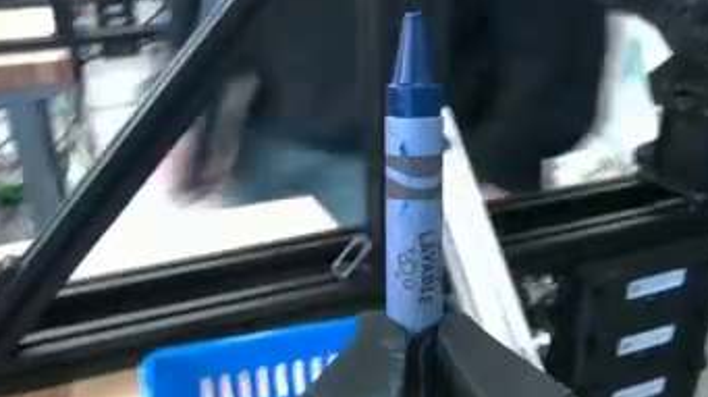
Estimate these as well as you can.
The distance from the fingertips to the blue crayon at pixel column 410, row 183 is 2.9 cm.
